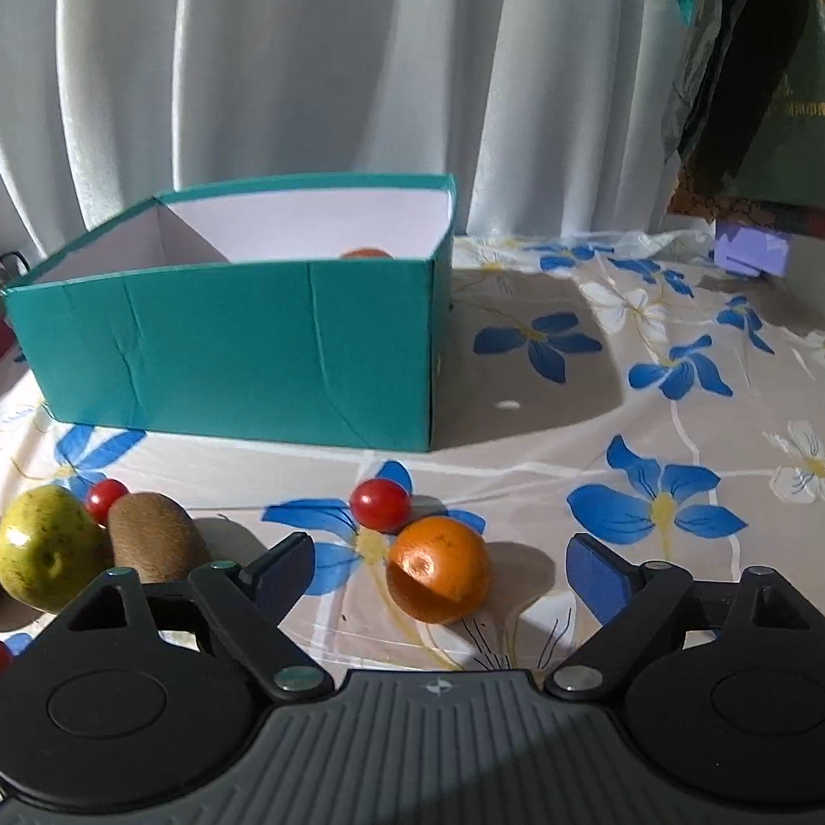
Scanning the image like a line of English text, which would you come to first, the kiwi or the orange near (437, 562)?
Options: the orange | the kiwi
the kiwi

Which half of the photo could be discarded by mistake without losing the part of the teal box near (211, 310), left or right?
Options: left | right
right

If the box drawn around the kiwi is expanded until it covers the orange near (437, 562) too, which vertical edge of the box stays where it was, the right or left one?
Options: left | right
left

